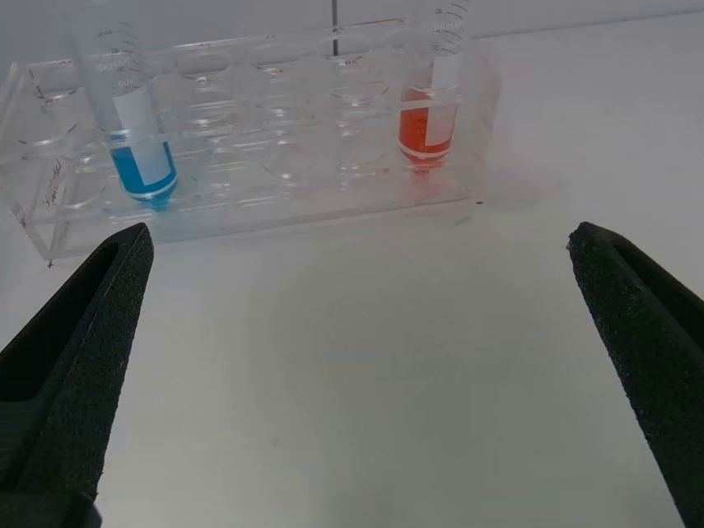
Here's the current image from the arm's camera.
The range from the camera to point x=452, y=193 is 32 cm.
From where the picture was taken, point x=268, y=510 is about 20 cm away.
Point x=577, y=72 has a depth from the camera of 40 cm.
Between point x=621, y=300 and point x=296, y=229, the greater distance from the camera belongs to point x=296, y=229.
